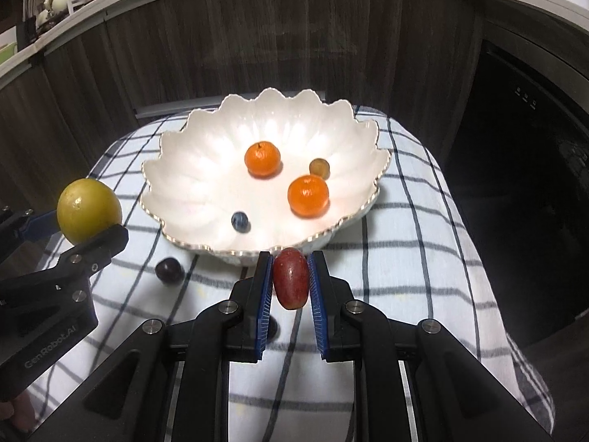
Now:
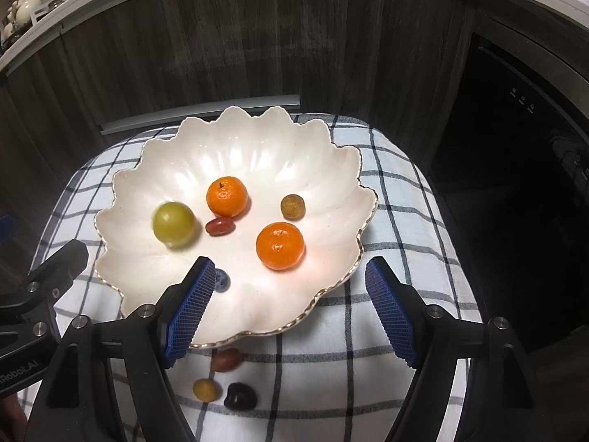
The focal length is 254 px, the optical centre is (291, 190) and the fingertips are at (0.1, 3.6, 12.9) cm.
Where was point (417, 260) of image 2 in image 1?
[426, 218]
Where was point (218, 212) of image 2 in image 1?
[254, 169]
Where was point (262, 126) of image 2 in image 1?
[295, 104]
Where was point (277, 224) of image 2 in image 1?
[306, 176]
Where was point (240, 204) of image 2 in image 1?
[275, 164]
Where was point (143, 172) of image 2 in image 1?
[188, 136]
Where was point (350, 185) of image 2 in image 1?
[368, 151]
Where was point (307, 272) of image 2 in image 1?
[329, 218]
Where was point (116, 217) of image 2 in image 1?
[162, 168]
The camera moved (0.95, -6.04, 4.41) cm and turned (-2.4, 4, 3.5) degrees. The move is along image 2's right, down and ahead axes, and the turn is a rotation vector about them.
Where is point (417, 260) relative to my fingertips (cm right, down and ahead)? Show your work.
In image 1: (426, 218)
Lens distortion: too large to triangulate
Estimated depth ≈ 23.3 cm
Right of the camera ≈ 13.1 cm
Down from the camera ≈ 7.2 cm
From the fingertips = (right, down, depth) − fingertips = (13.1, 7.2, 23.3) − (0.1, 3.6, 12.9) = (13.0, 3.6, 10.4) cm
Between the fingers? no
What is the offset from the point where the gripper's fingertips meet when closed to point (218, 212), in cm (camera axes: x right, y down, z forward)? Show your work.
In image 1: (254, 169)
Lens distortion: small
Corrected for the turn = (254, 169) rotated by (2.4, -4, -3.5) degrees = (234, 161)
Disparity in y = 161 − 212 = -51 px
Pixels from centre = 161 − 190 = -29 px
Depth = (focal length × move down − pixels from centre × move ahead) / disparity = (254 × (-6.04) − (-29) × 4.41) / (-51) = (-1534.16 − (-127.89)) / (-51) = -1406.27 / (-51) = 27.6 cm
Right of the camera ≈ -8.2 cm
Down from the camera ≈ 2.5 cm
From the fingertips = (right, down, depth) − fingertips = (-8.2, 2.5, 27.6) − (0.1, 3.6, 12.9) = (-8.3, -1.1, 14.7) cm
Between the fingers? no
